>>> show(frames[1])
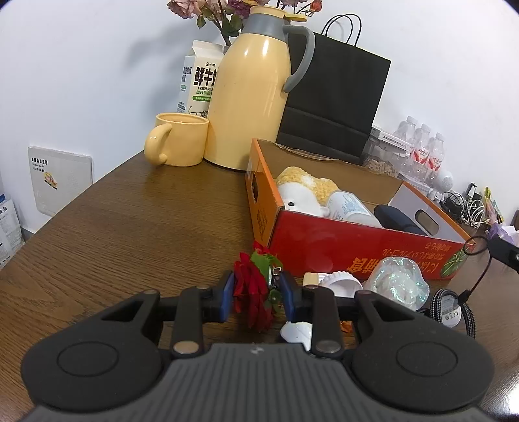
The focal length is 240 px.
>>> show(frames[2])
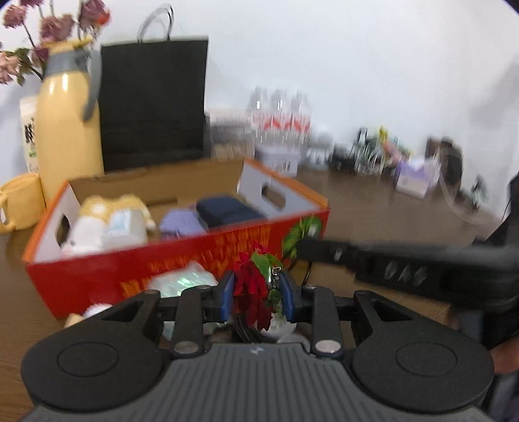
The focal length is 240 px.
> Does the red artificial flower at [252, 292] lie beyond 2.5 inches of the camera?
yes
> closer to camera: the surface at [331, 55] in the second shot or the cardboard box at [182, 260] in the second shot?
the cardboard box at [182, 260] in the second shot
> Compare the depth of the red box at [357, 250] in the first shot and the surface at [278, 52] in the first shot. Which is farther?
the surface at [278, 52] in the first shot
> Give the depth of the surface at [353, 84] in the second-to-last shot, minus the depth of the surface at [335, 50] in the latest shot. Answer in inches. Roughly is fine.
-6 inches
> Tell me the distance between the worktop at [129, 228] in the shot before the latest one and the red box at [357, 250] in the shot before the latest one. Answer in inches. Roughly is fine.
9 inches
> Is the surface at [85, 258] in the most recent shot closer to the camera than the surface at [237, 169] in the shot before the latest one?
yes
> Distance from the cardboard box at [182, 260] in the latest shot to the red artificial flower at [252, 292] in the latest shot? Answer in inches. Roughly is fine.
4 inches
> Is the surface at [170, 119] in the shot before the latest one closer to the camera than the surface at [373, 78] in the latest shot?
yes
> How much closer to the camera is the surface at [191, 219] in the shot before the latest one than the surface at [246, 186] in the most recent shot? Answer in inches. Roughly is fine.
7 inches
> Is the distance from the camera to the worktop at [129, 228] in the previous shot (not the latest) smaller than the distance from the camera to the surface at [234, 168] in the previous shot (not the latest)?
yes
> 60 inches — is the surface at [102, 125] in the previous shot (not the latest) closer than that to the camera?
yes
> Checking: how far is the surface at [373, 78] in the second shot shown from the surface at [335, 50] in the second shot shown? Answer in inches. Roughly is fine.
8 inches
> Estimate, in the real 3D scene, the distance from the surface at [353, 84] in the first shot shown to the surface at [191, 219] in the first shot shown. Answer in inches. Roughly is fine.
18 inches
